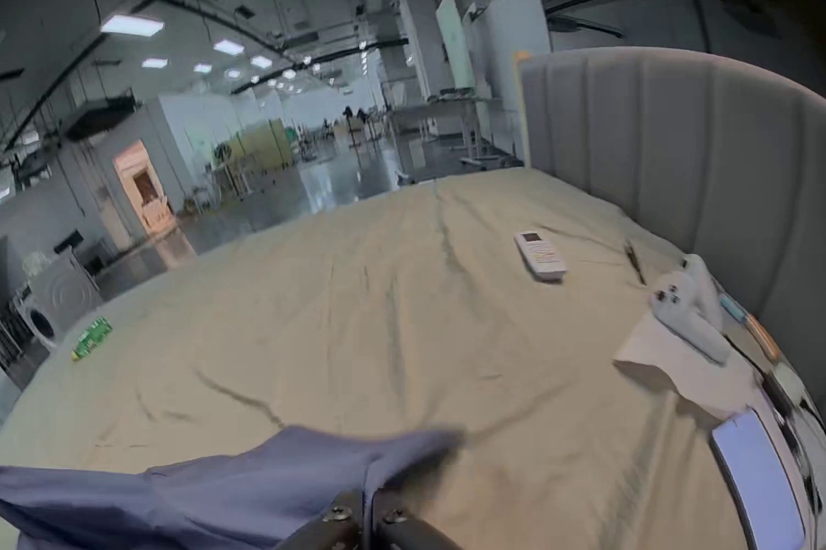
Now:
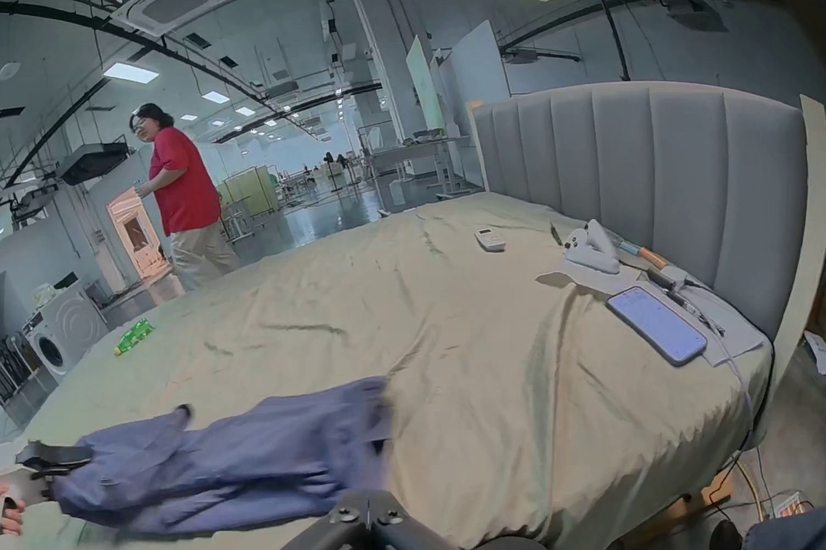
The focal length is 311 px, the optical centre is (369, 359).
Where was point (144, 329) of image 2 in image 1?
[102, 330]
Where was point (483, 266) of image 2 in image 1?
[530, 312]
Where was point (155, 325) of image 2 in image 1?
[113, 326]
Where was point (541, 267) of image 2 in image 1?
[619, 331]
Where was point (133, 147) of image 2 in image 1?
[141, 101]
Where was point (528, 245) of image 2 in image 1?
[596, 276]
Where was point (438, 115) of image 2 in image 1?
[468, 73]
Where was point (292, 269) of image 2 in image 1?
[262, 263]
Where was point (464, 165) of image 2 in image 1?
[493, 129]
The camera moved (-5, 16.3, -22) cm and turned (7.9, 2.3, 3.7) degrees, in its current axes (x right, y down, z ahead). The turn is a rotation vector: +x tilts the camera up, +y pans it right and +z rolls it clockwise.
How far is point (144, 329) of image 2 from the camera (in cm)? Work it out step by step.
In image 1: (102, 330)
Lens distortion: too large to triangulate
Depth ~ 91.0 cm
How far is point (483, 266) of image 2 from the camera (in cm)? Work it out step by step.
In image 1: (530, 312)
Lens distortion: too large to triangulate
Depth ~ 57.0 cm
